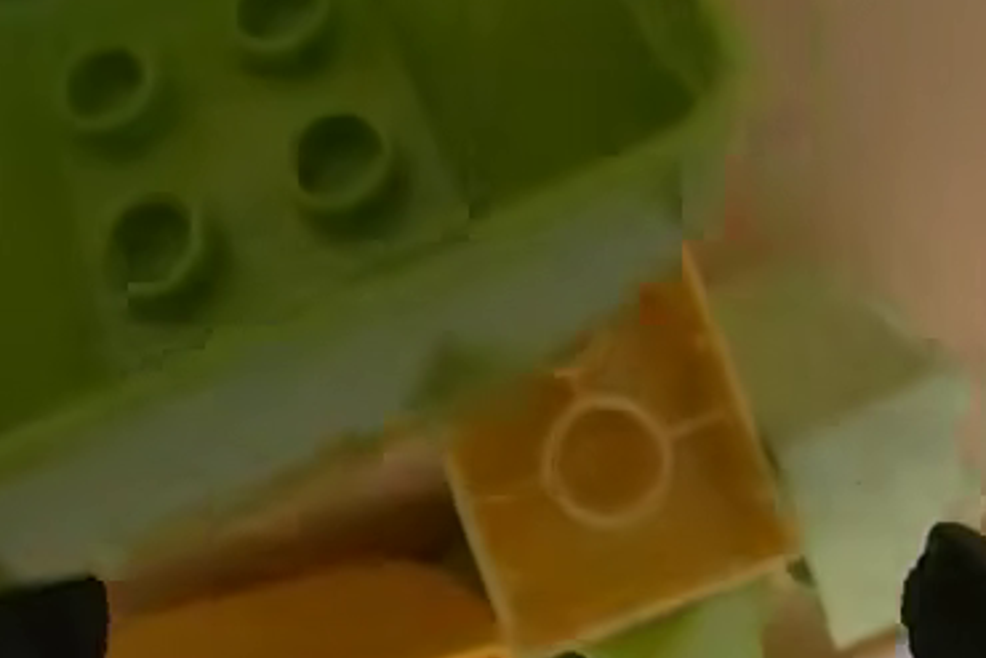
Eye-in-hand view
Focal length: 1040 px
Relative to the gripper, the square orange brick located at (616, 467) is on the right.
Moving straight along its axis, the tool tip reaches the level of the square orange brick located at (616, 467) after 0.016 m.
